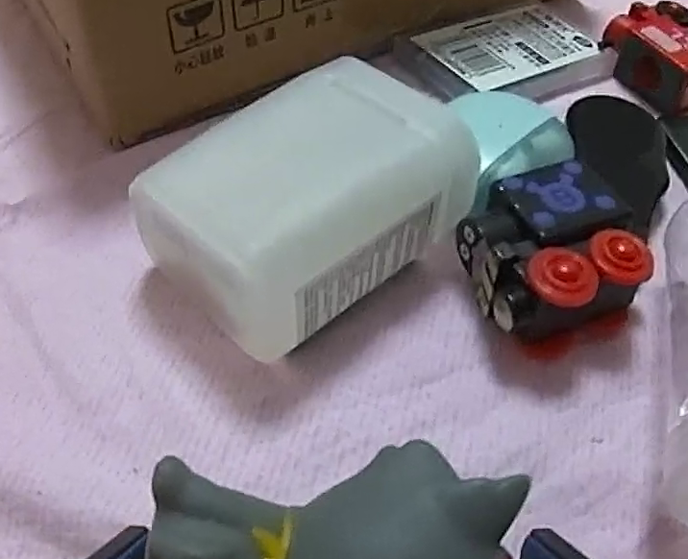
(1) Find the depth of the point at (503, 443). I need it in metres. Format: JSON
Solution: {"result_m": 0.180}
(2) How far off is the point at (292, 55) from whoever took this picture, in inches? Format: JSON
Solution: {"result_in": 10.4}
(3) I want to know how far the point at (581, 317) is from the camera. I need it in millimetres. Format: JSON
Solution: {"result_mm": 189}
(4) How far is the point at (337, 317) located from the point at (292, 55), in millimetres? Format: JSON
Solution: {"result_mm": 114}
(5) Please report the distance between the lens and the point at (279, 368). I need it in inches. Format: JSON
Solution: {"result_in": 7.6}
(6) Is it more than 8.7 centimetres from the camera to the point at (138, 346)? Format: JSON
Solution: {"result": true}
